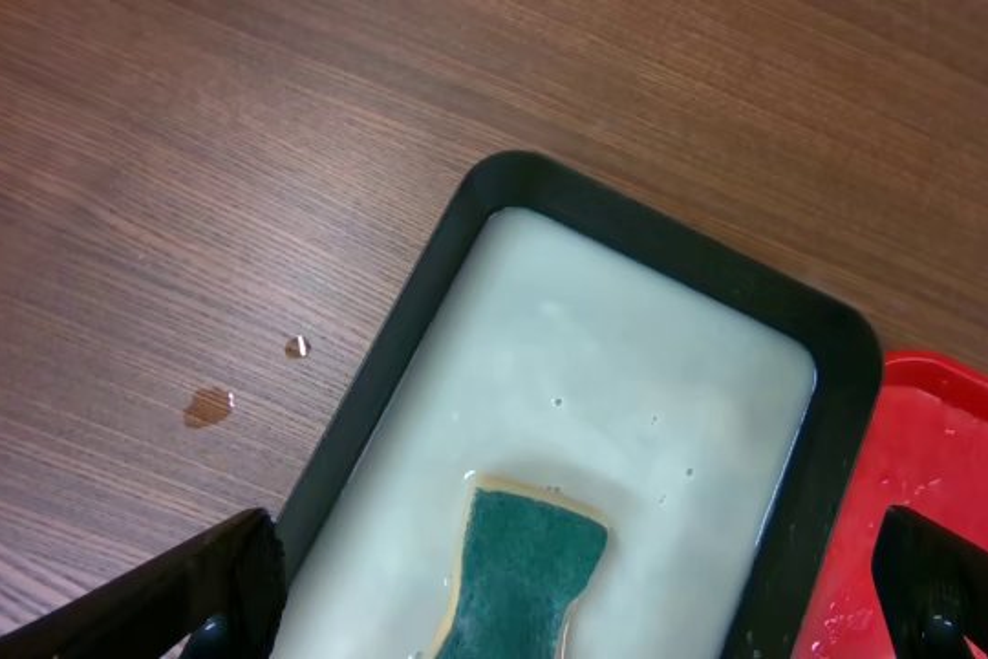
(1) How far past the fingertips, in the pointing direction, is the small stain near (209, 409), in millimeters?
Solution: 133 millimeters.
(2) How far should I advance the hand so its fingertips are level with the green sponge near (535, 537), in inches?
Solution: 4.4 inches.
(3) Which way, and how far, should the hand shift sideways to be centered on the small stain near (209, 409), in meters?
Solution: 0.152 meters to the left.
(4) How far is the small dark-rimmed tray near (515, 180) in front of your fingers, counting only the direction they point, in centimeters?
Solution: 18.5 centimeters.
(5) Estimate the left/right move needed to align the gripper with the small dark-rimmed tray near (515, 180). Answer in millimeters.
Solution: 27 millimeters to the left.
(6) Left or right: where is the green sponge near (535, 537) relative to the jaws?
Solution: Left.
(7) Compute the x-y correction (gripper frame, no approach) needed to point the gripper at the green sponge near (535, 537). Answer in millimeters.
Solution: 18 millimeters to the left, 113 millimeters down.
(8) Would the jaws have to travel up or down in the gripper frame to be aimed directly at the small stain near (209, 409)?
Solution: Down.
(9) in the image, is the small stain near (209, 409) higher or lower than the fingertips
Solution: Higher.
